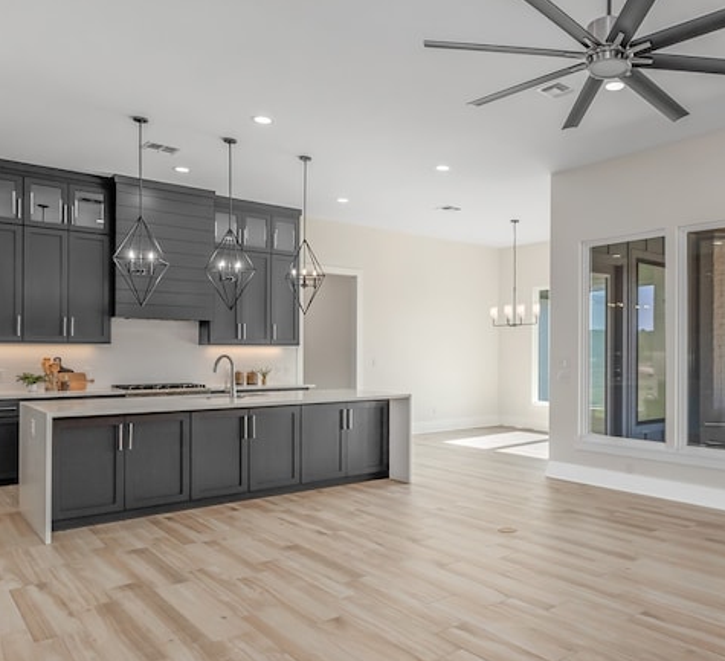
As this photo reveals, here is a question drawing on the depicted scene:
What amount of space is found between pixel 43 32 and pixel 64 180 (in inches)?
114

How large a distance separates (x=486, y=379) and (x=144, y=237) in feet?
21.2

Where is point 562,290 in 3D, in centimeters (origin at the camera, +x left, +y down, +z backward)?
(-199, -39, -644)

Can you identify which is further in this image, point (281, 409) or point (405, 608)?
point (281, 409)

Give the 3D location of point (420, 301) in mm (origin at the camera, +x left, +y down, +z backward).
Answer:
(-888, -442, -9843)

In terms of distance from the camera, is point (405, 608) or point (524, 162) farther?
point (524, 162)

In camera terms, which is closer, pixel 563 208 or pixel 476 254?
pixel 563 208

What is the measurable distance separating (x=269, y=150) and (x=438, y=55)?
7.25 feet

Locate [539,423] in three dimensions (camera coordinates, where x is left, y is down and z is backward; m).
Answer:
(-2.85, 1.52, -10.32)

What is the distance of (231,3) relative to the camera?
328 centimetres

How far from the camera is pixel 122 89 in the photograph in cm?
429

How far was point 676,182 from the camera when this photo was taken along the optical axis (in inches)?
222

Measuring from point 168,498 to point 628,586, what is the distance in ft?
10.2

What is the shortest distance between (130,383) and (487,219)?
5.09 metres

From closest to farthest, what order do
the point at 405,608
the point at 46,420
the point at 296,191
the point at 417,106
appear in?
the point at 405,608, the point at 46,420, the point at 417,106, the point at 296,191

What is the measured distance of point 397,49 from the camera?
3.81 metres

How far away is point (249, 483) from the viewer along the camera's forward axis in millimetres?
5042

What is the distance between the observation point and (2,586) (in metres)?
3.09

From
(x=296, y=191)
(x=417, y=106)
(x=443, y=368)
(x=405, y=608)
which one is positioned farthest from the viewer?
(x=443, y=368)

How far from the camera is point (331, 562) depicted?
3.61 m

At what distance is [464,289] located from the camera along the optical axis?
10.5 metres

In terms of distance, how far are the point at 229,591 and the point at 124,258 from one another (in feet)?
12.8

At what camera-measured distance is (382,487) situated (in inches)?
223
